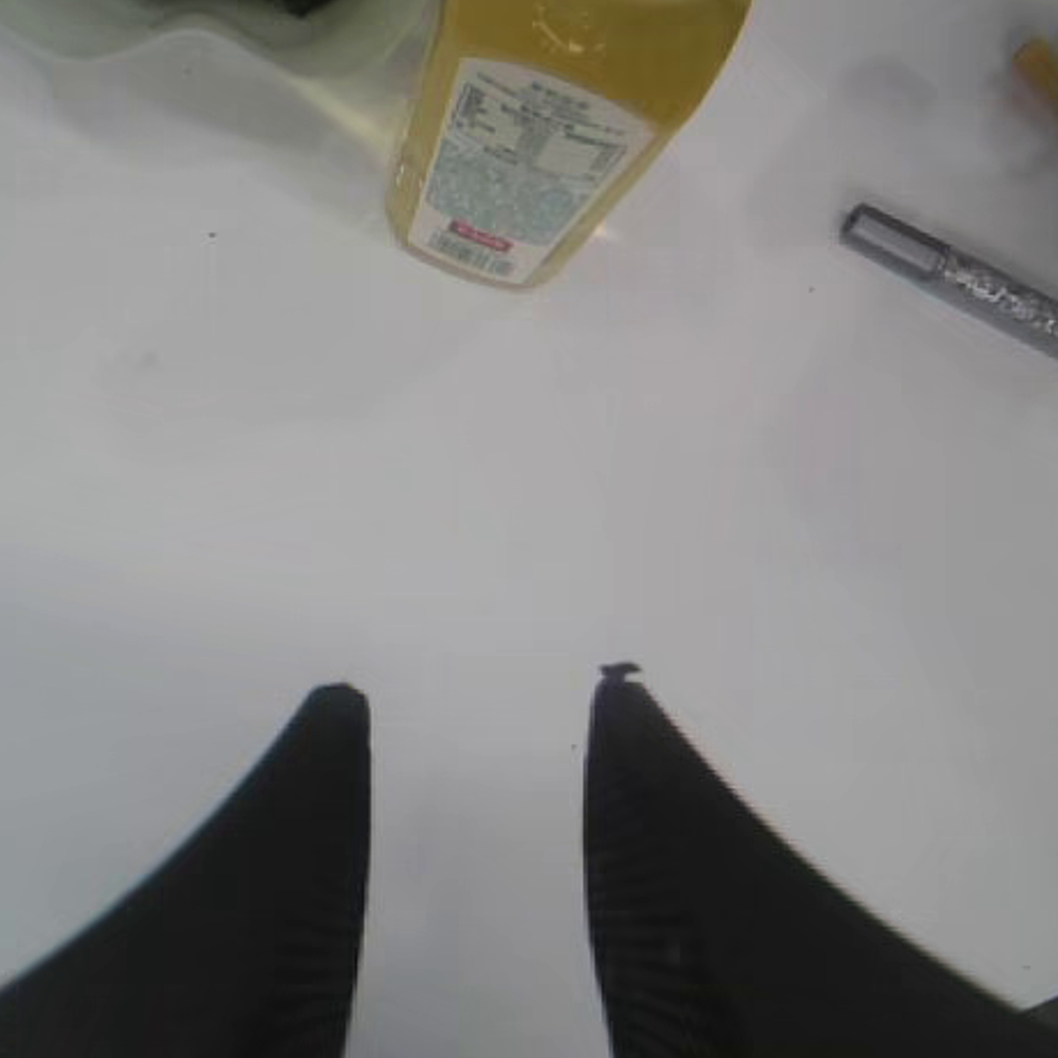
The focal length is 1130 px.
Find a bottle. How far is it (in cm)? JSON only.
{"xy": [575, 61], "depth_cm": 22.1}
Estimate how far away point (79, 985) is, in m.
0.068
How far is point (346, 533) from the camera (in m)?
0.331
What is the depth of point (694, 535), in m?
0.351
